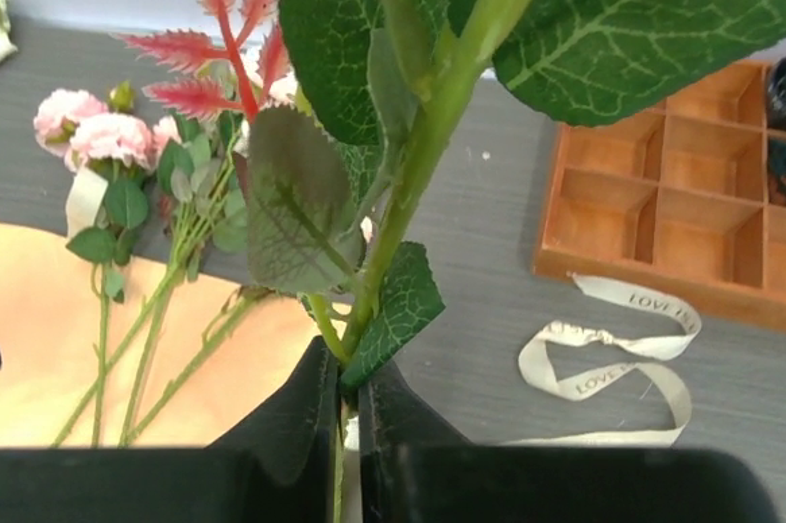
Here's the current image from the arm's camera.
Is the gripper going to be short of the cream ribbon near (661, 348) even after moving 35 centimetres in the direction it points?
No

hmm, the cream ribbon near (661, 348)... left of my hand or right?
Right for the cream ribbon near (661, 348).

